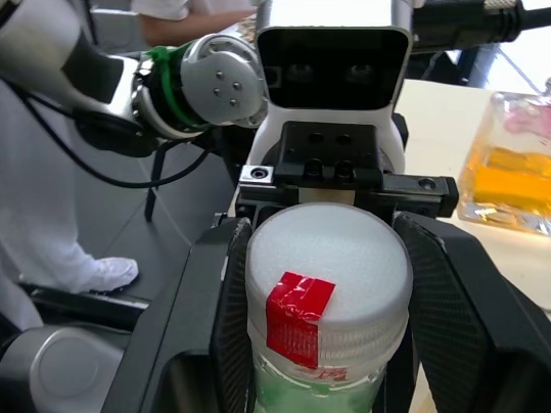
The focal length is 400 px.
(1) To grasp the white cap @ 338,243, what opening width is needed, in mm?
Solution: 32mm
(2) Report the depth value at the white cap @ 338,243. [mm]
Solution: 87mm
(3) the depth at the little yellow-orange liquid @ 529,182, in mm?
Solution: 362mm
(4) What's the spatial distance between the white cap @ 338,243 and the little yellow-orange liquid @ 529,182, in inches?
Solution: 13.6in
